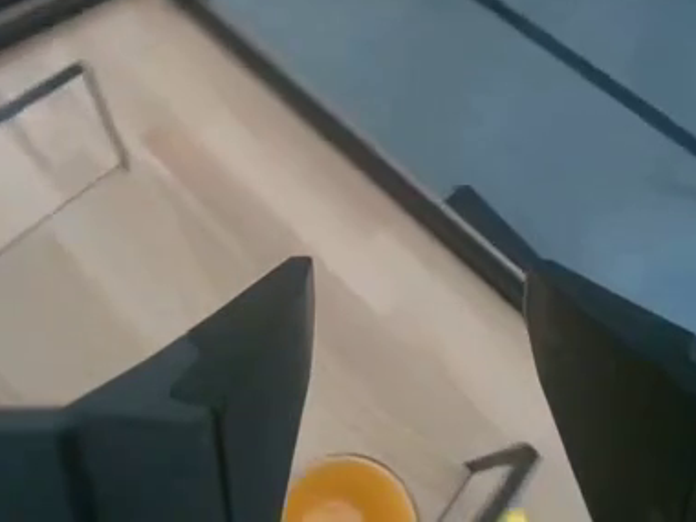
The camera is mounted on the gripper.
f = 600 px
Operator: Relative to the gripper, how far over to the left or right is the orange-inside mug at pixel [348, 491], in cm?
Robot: Left by 2.8 centimetres
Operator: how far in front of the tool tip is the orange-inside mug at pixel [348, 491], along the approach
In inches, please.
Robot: 8.0 inches
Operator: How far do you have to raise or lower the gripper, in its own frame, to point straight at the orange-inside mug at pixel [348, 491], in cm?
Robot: Down by 26.7 centimetres
